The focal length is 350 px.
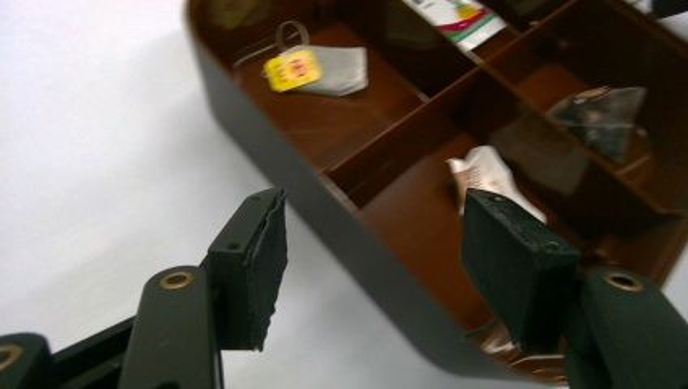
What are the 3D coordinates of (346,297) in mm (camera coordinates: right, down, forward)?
(2, 54, 181)

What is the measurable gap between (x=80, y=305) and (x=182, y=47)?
0.170 meters

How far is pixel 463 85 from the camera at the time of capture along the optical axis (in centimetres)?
19.8

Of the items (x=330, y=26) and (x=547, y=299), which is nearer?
(x=547, y=299)

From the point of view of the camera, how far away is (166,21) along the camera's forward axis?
0.246 meters

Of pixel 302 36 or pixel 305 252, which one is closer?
pixel 305 252

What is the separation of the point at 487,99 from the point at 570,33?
12.2 centimetres

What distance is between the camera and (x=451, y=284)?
188 millimetres

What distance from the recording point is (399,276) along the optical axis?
13.4cm

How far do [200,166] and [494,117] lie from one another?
0.177 metres

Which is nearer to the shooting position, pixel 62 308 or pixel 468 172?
pixel 62 308

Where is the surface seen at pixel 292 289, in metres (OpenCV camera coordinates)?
(-0.025, 0.049, 0.179)

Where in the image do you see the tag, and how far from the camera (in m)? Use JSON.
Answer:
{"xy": [292, 68], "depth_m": 0.228}

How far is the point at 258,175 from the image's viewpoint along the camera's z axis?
204 mm

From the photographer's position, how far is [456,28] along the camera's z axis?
271 millimetres

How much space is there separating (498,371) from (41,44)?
309mm

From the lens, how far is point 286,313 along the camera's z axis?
0.173 meters

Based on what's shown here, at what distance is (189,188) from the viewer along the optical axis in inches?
7.64
